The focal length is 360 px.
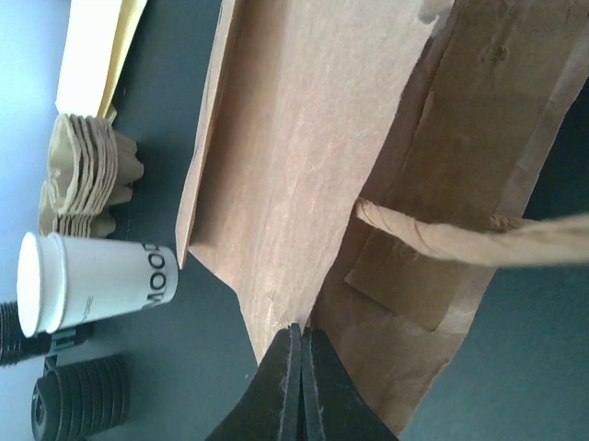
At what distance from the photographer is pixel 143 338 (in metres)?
0.432

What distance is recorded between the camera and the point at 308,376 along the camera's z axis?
7.0cm

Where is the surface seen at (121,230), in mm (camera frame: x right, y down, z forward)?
(-232, 12, 490)

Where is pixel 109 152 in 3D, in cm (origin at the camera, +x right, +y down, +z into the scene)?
(-20.3, -7.8, 39.9)

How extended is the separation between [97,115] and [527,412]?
57.1cm

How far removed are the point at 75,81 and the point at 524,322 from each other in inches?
26.28

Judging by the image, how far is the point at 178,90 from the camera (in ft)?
1.307

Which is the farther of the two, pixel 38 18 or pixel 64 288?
pixel 38 18

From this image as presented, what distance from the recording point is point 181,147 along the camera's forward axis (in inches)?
15.22

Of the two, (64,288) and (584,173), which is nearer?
(584,173)

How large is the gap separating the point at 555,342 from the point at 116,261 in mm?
330

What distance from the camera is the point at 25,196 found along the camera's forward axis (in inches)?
26.08

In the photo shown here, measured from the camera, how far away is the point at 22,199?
0.660 metres

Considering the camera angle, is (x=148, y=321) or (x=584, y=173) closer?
(x=584, y=173)

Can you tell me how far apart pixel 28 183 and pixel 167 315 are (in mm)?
478

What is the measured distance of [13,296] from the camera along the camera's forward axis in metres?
0.677

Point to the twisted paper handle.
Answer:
(460, 241)

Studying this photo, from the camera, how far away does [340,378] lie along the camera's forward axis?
6.7 centimetres
